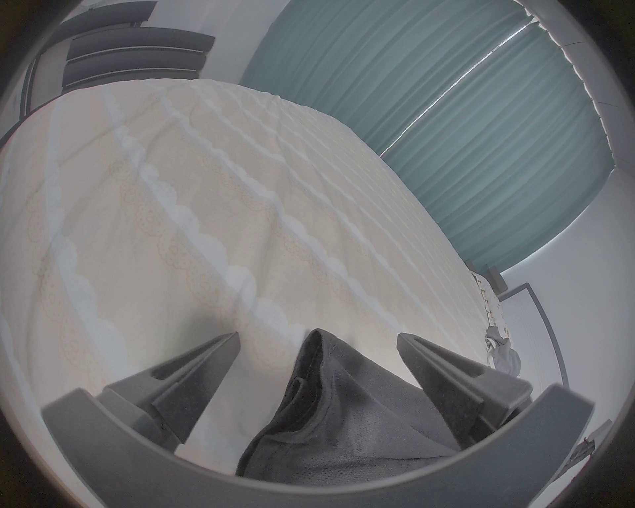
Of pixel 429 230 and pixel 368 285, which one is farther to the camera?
pixel 429 230

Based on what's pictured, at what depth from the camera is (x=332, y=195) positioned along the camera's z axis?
238mm

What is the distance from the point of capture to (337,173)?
0.303 metres

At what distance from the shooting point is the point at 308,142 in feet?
1.036

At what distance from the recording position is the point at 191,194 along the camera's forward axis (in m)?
0.109

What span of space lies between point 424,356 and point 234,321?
99 millimetres

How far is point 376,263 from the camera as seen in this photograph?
0.701 ft

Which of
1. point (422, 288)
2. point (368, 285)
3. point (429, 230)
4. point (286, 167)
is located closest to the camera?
point (368, 285)

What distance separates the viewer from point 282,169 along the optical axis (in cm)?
20.0

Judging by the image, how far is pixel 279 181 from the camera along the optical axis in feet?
0.595

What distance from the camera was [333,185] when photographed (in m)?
0.261

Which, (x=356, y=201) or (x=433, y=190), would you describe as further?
(x=433, y=190)

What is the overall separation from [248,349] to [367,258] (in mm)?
166

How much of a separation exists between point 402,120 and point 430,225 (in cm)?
93.3

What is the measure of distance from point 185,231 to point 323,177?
0.219 meters

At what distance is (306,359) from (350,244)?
0.443 feet

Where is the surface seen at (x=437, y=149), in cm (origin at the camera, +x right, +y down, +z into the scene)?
(94.3, -80.8, 102.9)

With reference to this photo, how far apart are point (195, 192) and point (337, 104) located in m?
1.587

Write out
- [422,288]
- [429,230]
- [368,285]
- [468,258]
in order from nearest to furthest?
1. [368,285]
2. [422,288]
3. [429,230]
4. [468,258]

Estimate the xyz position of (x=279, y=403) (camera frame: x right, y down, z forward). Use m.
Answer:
(-0.021, 0.085, 0.077)

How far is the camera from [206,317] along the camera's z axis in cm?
8.0

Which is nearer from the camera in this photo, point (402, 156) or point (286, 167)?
point (286, 167)

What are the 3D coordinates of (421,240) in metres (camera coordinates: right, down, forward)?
(0.290, -0.038, 0.429)
